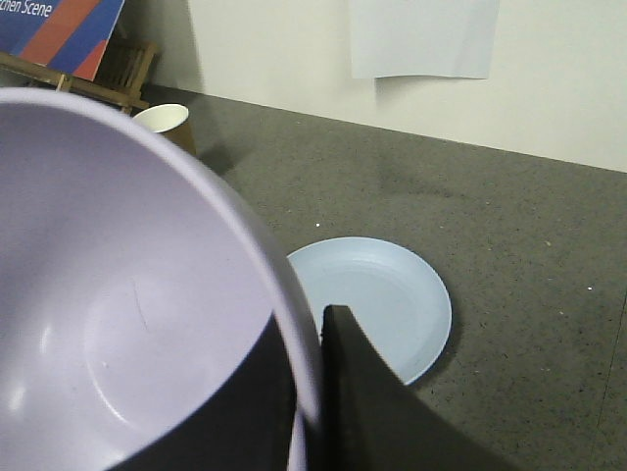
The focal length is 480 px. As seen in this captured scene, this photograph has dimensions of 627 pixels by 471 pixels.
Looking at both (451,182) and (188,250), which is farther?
(451,182)

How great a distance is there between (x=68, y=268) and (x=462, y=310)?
18.51 inches

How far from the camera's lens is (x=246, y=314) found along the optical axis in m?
0.141

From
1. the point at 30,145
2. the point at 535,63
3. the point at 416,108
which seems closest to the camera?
the point at 30,145

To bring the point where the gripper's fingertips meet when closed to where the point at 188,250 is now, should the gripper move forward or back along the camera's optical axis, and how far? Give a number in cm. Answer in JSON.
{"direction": "forward", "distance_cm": 2.5}

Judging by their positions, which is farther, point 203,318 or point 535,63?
point 535,63

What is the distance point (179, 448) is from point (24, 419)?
0.118 metres

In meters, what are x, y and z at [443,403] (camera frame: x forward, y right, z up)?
(0.465, 0.124, -0.176)

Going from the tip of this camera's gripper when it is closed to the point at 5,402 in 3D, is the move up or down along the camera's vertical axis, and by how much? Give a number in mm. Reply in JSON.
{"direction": "down", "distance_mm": 26}

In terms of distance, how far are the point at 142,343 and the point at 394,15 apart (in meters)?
0.669

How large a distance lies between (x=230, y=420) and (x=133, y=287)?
0.320ft

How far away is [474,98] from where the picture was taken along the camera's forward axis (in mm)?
757

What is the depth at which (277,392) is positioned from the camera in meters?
0.077

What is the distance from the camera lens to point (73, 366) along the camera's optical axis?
156mm

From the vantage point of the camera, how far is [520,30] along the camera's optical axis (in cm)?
66.6

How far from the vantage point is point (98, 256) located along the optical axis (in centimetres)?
15.3

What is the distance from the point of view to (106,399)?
0.156 metres

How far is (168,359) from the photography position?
6.04 inches

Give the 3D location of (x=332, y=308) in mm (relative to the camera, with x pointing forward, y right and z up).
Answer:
(116, 5, -21)

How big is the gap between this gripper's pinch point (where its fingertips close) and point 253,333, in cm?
2.7

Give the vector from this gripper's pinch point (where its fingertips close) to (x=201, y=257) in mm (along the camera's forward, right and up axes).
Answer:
(23, -34, 19)

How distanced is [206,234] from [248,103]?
933mm

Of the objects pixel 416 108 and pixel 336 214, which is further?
pixel 416 108

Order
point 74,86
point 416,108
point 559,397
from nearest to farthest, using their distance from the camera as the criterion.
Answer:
1. point 559,397
2. point 416,108
3. point 74,86

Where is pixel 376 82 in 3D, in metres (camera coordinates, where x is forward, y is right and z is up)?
(0.837, 0.109, 0.236)

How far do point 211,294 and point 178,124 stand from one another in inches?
24.12

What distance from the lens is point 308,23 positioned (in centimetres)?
84.5
